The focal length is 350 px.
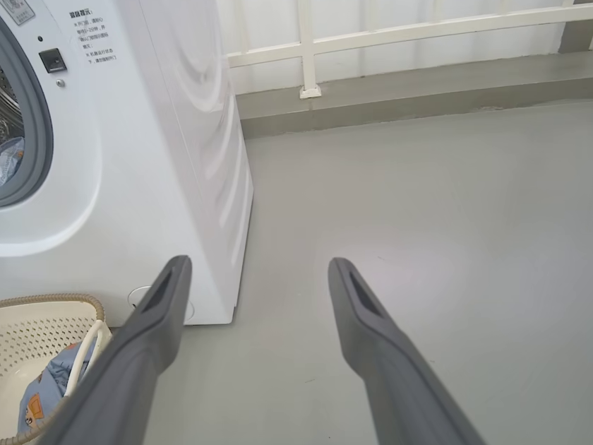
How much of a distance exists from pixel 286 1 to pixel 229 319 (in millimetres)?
953

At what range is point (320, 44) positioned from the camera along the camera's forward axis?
1071mm

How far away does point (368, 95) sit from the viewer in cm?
113.0

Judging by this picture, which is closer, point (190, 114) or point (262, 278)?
point (190, 114)

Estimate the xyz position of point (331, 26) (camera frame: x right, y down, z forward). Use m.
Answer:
(0.110, -0.613, 1.088)

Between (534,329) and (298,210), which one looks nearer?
(534,329)

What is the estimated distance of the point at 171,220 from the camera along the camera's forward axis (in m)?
0.424

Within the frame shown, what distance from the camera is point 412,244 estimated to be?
2.298 ft

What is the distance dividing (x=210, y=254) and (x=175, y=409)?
23.0cm

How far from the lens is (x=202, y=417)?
1.580 ft

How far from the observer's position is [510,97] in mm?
1072

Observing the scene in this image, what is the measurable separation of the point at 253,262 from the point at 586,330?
0.523 m

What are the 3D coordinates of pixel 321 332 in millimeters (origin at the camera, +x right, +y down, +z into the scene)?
(38, 173, 570)

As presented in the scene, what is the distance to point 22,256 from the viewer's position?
462mm

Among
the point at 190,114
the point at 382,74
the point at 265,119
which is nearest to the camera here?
the point at 190,114

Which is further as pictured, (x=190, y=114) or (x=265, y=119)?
(x=265, y=119)

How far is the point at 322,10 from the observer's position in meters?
1.059

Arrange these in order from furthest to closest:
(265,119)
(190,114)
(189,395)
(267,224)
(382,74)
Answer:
1. (382,74)
2. (265,119)
3. (267,224)
4. (189,395)
5. (190,114)

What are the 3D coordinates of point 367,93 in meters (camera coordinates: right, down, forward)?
(0.225, -0.413, 1.141)

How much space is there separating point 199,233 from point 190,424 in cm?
26.8

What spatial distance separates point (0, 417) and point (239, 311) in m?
0.419

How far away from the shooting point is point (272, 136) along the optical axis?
1.145 meters

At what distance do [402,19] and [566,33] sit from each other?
51.6 cm
